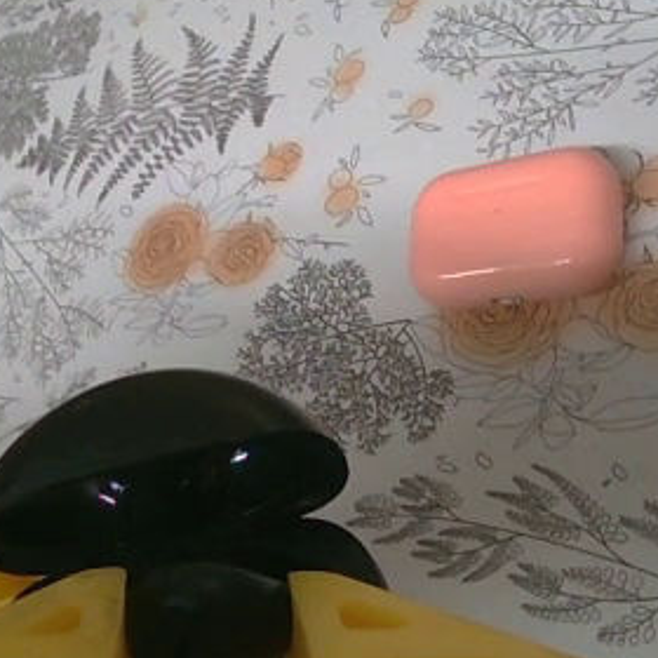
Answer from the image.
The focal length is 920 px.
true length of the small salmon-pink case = 57 millimeters
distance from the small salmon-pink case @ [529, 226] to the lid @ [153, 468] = 176 millimeters
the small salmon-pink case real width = 40 millimeters
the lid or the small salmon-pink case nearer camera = the lid
